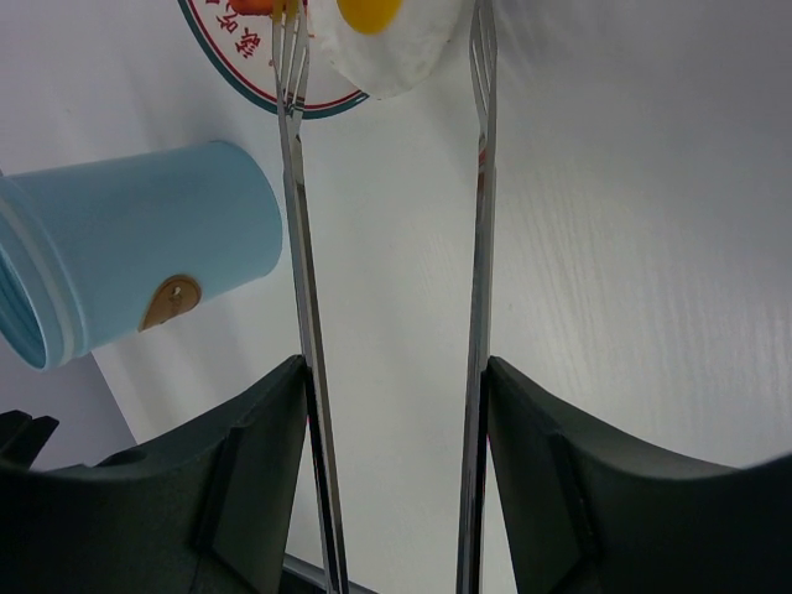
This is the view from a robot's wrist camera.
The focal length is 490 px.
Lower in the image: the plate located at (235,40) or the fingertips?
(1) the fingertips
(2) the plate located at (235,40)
1
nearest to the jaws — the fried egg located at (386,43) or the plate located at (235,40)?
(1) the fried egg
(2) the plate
1
